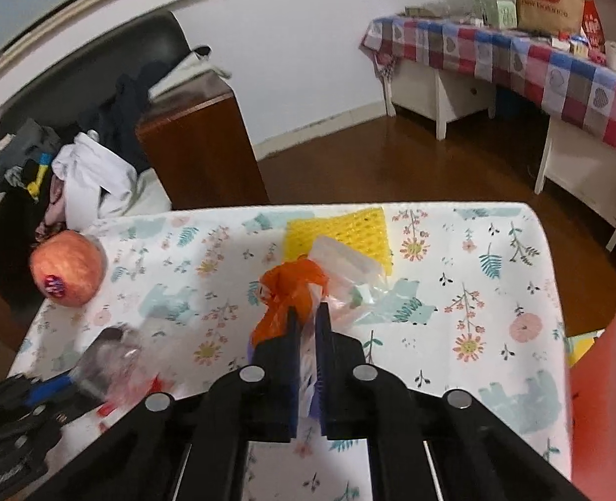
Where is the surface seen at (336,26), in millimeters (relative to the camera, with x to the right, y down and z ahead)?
(130, -991, 1095)

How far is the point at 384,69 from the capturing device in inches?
49.60

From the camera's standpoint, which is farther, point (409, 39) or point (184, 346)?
point (409, 39)

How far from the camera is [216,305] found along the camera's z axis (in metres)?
0.23

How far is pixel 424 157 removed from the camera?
3.794ft

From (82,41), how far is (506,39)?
56.82 inches

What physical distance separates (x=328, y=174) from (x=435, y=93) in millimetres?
594

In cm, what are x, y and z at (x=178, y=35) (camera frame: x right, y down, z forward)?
(-41.5, -68.1, 73.5)

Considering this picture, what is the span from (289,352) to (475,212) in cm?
20.4

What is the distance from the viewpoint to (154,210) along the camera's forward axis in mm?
552

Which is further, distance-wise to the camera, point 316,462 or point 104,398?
point 316,462

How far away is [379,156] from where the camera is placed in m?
1.22

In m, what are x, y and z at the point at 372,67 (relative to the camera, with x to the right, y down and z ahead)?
(0.324, -0.898, 1.295)

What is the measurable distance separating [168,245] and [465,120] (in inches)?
60.22

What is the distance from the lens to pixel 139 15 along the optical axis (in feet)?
2.36

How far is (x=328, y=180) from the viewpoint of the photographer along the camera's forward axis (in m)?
1.18

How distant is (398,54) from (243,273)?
1305 mm

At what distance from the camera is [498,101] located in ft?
4.00

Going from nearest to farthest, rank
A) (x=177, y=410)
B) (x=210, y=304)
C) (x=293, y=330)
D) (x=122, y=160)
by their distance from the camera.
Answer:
(x=177, y=410), (x=293, y=330), (x=210, y=304), (x=122, y=160)

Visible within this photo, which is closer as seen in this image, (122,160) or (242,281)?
(242,281)

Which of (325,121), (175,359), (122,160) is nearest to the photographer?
(175,359)

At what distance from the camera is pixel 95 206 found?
55.4cm

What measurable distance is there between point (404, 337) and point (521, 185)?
1082mm
